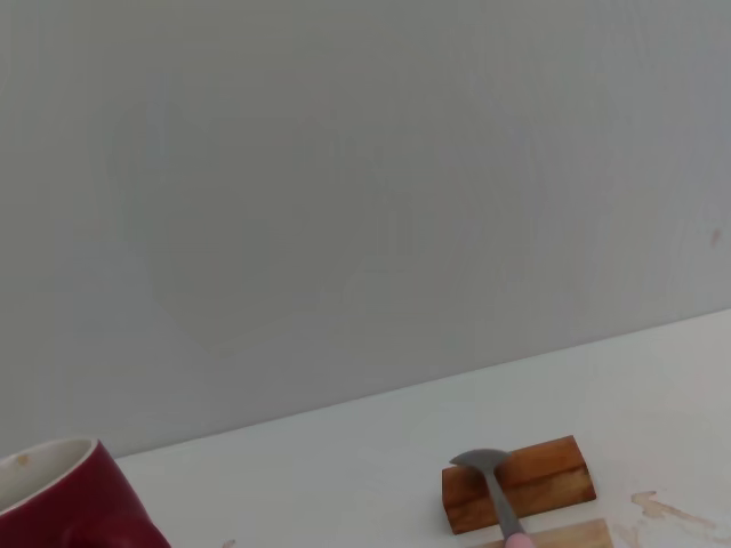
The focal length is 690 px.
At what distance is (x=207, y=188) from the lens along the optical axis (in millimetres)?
460

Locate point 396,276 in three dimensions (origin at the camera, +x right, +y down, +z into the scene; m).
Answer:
(0.016, 0.001, 0.466)

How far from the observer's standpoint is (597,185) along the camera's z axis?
43.6cm

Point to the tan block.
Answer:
[571,534]

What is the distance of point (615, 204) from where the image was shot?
0.44m

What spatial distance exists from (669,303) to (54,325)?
1.404 feet

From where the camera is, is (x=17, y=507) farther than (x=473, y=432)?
No

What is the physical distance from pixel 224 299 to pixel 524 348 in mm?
210

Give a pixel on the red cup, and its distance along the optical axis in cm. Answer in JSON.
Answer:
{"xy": [57, 502], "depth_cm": 25.3}

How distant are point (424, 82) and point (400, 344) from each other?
0.18m

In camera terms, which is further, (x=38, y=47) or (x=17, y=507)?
(x=38, y=47)

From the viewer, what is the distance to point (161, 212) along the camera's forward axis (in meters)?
0.47

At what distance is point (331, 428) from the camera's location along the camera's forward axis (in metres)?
0.46

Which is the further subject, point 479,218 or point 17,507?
point 479,218

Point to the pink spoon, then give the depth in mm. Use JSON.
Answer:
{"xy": [493, 485], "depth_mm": 304}

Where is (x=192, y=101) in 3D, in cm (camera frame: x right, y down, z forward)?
(-11.5, -11.1, 44.3)

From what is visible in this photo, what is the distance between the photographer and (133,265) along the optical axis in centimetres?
48.4

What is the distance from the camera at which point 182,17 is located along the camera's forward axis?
42.8 cm

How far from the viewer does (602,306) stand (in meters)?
0.46

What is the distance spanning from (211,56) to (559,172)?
229 millimetres

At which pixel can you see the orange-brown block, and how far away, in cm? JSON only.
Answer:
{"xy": [548, 474], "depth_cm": 30.1}
